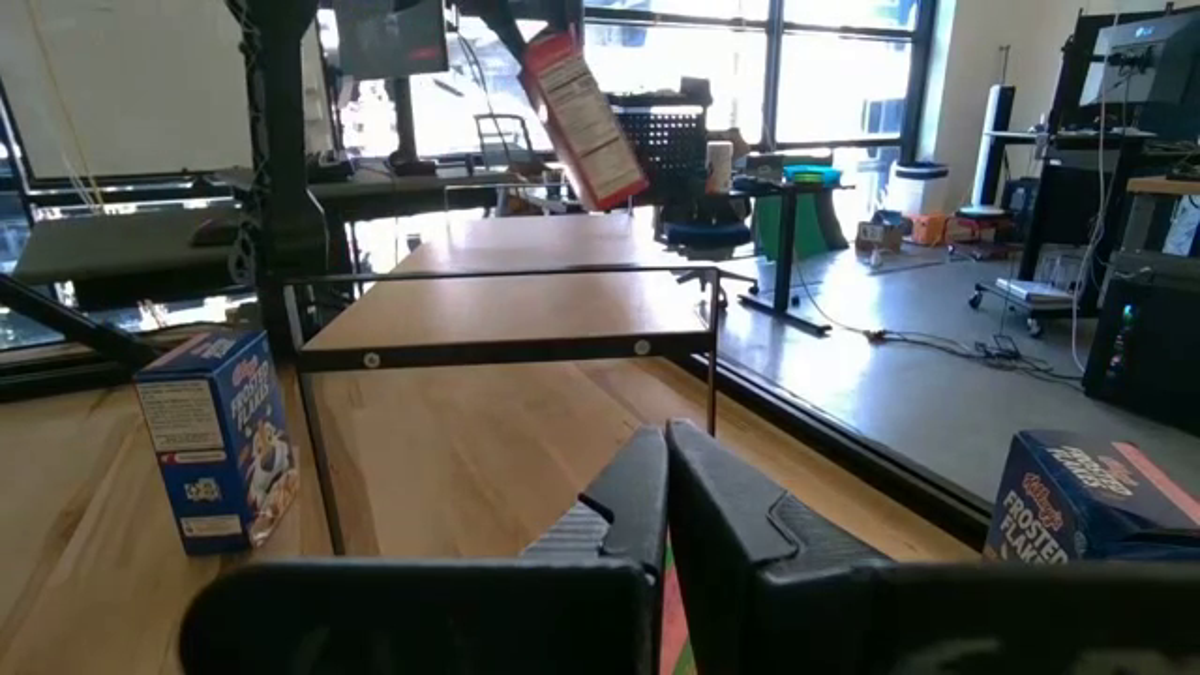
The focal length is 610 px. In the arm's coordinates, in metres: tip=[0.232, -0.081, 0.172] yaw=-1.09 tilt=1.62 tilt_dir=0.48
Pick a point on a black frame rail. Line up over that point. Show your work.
Black frame rail: pixel (634, 345)
Spot straight below the gripper: below the picture
Gap right in the picture ≈ 0.000 m
Gap up in the picture ≈ 0.179 m
Picture right, in the arm's axes = (cos(yaw), sin(yaw)) = (cos(-1.09), sin(-1.09)) = (0.462, -0.887)
Picture up, in the arm's axes = (-sin(yaw), cos(yaw)) = (0.887, 0.462)
Move = gap right * picture right + gap up * picture up = 0.000 * (0.462, -0.887) + 0.179 * (0.887, 0.462) = (0.159, 0.083) m
Goal = tip + move = (0.232, -0.081) + (0.159, 0.083) = (0.391, 0.002) m
Length of the move = sqrt(0.159^2 + 0.083^2) = 0.179 m
Lined up to begin with (within 0.02 m)? 0.179 >= 0.02, so no
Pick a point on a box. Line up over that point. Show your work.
Box: pixel (210, 394)
Spot straight below the gripper: below the picture
Gap right in the picture ≈ -0.233 m
Gap up in the picture ≈ 0.208 m
Picture right, in the arm's axes = (cos(yaw), sin(yaw)) = (cos(-1.09), sin(-1.09)) = (0.462, -0.887)
Picture up, in the arm's axes = (-sin(yaw), cos(yaw)) = (0.887, 0.462)
Move = gap right * picture right + gap up * picture up = -0.233 * (0.462, -0.887) + 0.208 * (0.887, 0.462) = (0.077, 0.303) m
Goal = tip + move = (0.232, -0.081) + (0.077, 0.303) = (0.309, 0.222) m
Length of the move = sqrt(0.077^2 + 0.303^2) = 0.313 m
Lined up to begin with (within 0.02 m)? 0.313 >= 0.02, so no
